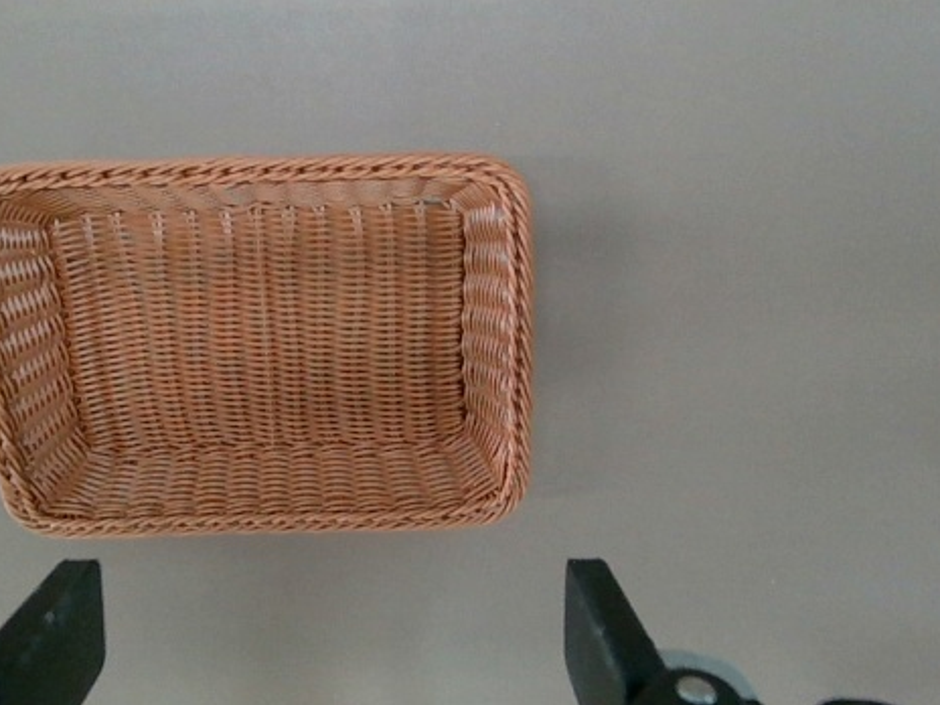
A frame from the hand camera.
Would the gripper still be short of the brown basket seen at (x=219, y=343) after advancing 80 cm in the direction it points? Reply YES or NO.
NO
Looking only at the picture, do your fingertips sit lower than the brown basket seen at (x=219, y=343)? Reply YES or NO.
YES.
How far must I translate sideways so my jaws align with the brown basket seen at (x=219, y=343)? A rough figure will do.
0.10 m to the left, roughly.
